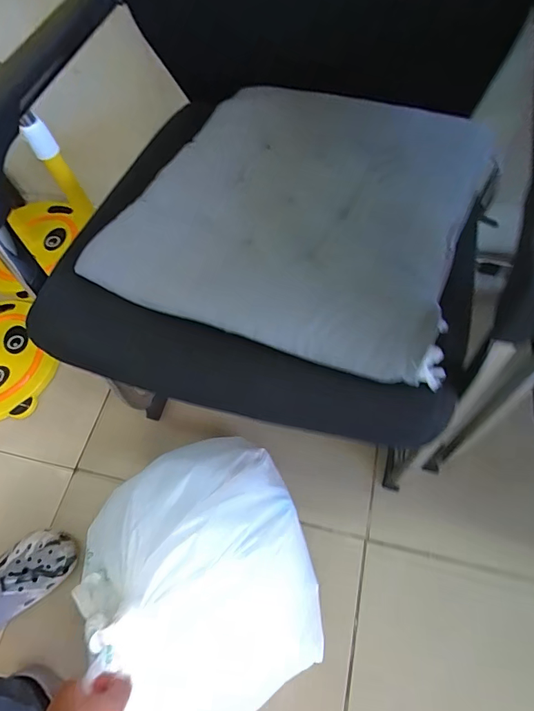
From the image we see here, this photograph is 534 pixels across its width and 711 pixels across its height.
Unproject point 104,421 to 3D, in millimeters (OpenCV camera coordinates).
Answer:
(-363, 147, 931)

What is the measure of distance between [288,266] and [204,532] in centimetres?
38.2

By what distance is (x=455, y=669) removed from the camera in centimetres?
71.8

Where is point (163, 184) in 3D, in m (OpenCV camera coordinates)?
(-0.134, -0.220, 0.538)

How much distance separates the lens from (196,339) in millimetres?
452

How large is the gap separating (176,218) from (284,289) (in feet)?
0.597

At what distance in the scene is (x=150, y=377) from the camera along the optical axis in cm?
46.9

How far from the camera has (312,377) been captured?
422 millimetres

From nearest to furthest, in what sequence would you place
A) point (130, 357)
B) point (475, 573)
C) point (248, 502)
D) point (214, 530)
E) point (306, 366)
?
point (306, 366) < point (130, 357) < point (214, 530) < point (248, 502) < point (475, 573)

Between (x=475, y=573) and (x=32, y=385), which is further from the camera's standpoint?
(x=32, y=385)

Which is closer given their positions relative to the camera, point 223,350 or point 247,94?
point 223,350

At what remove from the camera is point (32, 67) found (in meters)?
0.592

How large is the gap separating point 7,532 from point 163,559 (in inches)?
17.44

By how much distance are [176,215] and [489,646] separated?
84.9 cm

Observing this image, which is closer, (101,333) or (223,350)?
(223,350)

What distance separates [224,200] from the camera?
0.526 meters

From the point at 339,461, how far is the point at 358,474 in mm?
43

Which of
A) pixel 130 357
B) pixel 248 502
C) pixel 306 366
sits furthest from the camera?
pixel 248 502

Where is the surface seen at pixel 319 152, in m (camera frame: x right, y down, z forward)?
(0.065, -0.253, 0.520)

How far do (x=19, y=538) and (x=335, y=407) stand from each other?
0.720 m

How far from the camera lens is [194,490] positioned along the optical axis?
640 mm

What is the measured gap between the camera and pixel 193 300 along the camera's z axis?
0.464m

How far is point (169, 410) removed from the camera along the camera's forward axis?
2.996 feet
